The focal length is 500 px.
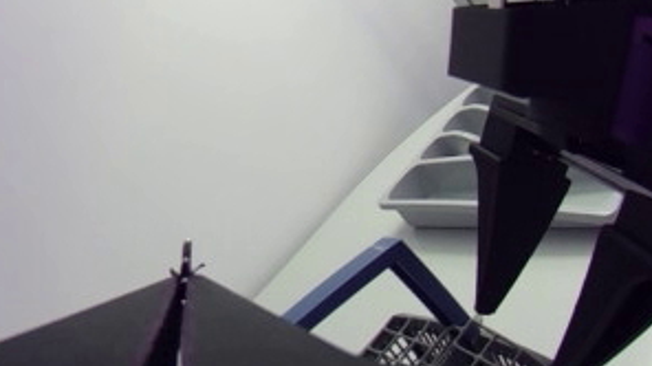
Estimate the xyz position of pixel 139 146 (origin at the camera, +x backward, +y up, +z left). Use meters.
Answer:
(-0.766, 0.058, 0.300)

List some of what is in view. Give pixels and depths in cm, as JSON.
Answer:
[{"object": "grey drawer organizer", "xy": [446, 184], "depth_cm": 68.6}]

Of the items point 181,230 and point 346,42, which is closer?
point 181,230

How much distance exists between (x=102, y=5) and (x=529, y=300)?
0.769 metres

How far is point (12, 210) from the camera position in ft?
2.096

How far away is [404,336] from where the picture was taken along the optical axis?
1.035ft

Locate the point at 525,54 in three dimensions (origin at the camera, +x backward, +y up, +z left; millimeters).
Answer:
(-142, 37, -63)

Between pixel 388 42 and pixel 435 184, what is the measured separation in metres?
0.513

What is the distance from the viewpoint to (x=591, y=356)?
16.2 cm

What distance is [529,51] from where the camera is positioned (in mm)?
142

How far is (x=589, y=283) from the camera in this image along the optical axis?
161 mm

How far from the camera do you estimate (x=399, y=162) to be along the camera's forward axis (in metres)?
0.925

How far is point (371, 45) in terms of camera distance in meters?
1.077

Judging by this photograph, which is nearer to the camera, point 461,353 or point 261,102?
point 461,353

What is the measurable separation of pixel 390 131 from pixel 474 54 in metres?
0.925

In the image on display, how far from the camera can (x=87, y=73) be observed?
725mm

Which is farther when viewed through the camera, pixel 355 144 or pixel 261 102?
pixel 355 144

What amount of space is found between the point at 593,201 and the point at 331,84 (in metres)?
0.631
